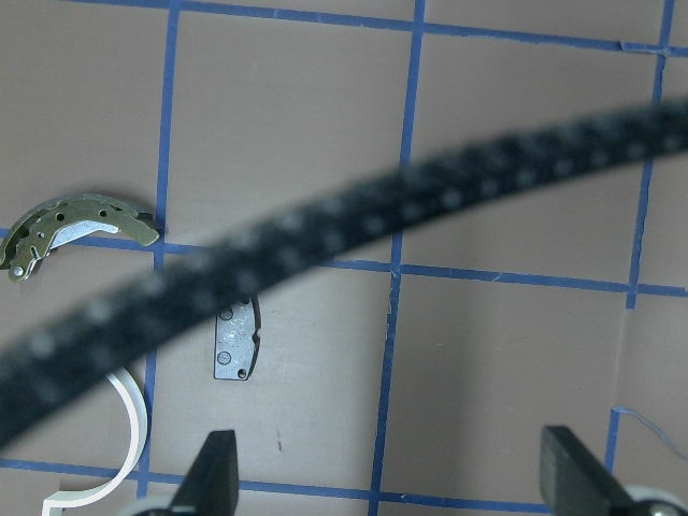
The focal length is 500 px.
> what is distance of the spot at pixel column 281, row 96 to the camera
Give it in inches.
Approximately 19.4 in
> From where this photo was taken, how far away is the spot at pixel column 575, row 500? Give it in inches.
Approximately 4.8 in
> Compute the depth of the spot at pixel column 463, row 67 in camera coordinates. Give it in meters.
Approximately 0.492 m
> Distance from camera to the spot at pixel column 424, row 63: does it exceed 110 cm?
No
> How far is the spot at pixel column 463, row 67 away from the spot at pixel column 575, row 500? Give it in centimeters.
Approximately 44.9 cm
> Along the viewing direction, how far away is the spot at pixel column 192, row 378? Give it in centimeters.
Approximately 50.9 cm
